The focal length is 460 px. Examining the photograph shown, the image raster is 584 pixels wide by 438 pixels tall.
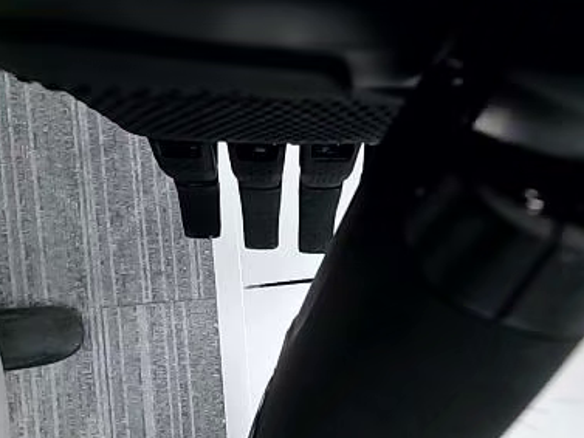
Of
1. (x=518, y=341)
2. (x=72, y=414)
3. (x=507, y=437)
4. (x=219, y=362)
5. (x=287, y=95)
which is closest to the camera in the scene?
(x=518, y=341)

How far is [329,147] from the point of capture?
11.5cm

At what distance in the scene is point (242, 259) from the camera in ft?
1.828

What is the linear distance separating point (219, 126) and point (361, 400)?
5.5 centimetres

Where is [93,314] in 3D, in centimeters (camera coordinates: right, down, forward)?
(-24.6, 11.9, 56.1)

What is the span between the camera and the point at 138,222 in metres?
0.607

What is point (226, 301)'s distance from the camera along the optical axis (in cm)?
60.9

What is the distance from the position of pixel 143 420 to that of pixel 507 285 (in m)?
0.620

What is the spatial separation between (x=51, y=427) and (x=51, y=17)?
59.7 centimetres

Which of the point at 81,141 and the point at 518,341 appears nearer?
the point at 518,341

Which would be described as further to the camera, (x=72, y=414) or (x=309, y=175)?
(x=72, y=414)

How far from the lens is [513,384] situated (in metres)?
0.045

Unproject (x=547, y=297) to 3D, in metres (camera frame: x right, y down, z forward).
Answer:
(0.022, 0.007, 0.040)

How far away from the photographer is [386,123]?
0.077m

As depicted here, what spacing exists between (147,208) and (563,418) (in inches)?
20.63

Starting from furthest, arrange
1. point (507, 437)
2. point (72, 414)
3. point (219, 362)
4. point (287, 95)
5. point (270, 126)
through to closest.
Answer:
point (219, 362) → point (72, 414) → point (507, 437) → point (270, 126) → point (287, 95)

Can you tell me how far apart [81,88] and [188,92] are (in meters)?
0.016

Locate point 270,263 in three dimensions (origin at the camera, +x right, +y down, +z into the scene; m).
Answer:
(-0.023, 0.048, 0.492)

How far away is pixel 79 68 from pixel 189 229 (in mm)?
111

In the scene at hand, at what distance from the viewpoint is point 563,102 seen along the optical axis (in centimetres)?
4.5

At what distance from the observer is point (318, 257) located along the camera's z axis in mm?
412

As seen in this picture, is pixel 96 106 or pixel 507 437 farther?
pixel 507 437

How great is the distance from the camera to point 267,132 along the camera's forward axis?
86mm
